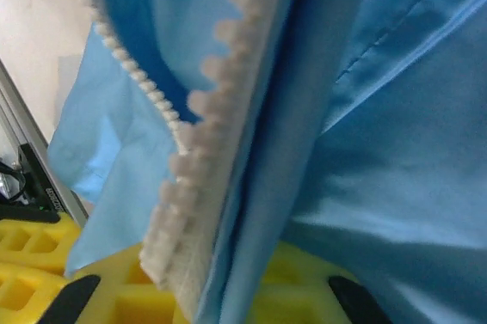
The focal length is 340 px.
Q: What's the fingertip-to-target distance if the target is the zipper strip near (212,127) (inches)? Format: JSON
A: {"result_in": 2.1}
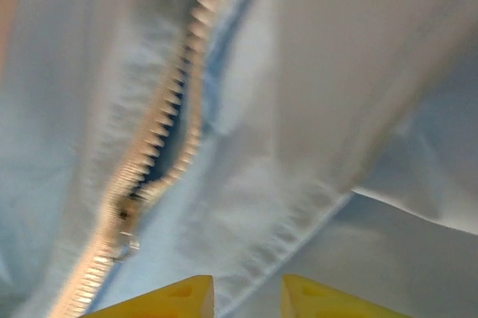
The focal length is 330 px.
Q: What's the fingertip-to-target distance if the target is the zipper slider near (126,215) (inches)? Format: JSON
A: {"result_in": 2.3}
